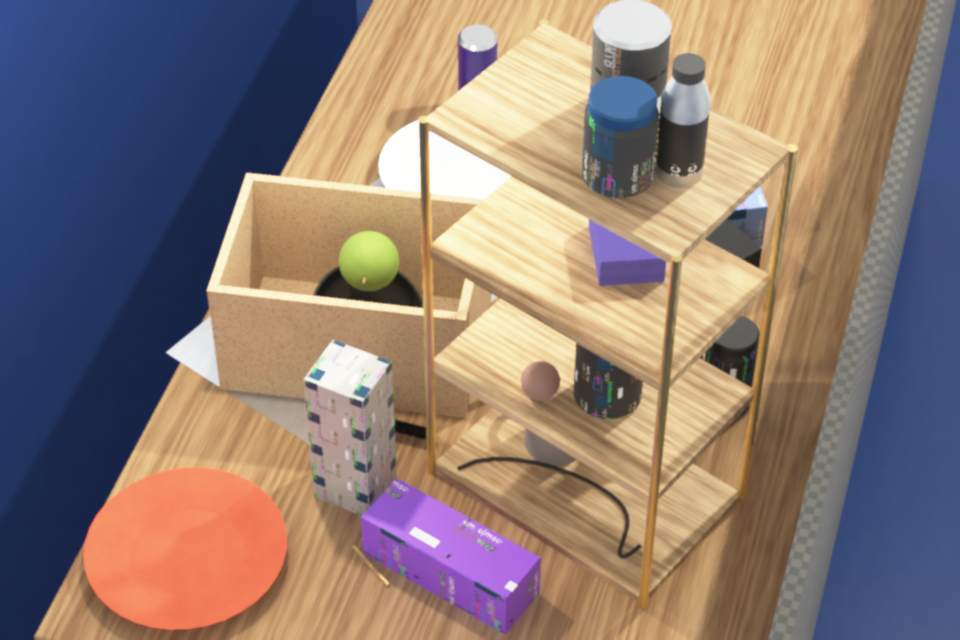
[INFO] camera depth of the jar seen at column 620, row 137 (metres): 1.94
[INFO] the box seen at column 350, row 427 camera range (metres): 2.33
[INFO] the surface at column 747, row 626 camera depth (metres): 2.33
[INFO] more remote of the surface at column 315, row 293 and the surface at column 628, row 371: surface at column 315, row 293
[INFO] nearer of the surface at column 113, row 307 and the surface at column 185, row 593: surface at column 185, row 593
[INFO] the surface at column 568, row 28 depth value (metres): 3.03
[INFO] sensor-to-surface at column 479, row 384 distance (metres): 2.32
